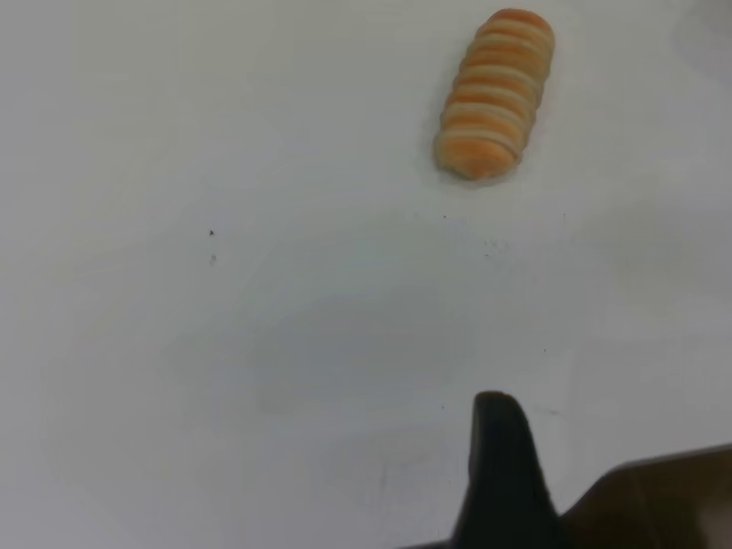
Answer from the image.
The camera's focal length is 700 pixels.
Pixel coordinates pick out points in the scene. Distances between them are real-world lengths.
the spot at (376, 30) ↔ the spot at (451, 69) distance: 3 inches
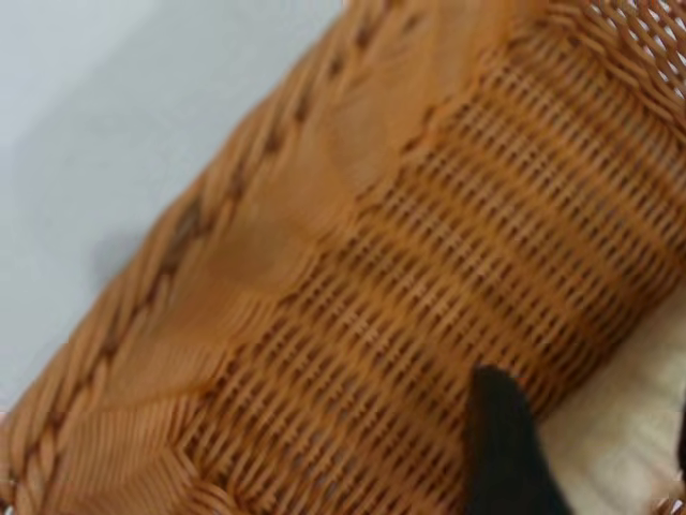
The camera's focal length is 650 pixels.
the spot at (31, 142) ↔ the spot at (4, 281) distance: 2 inches
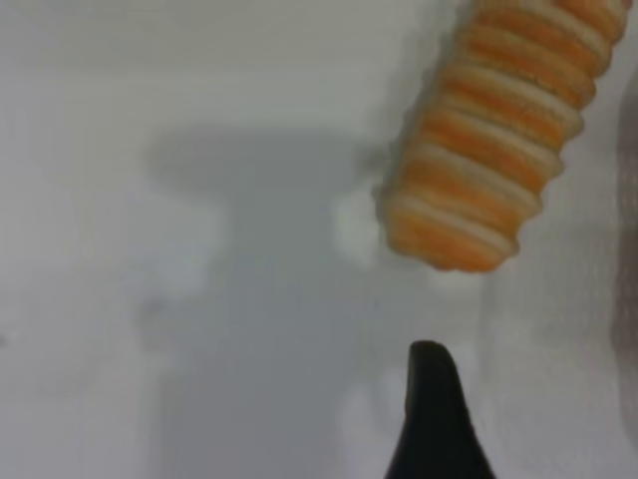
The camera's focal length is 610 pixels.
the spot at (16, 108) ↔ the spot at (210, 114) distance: 3 inches
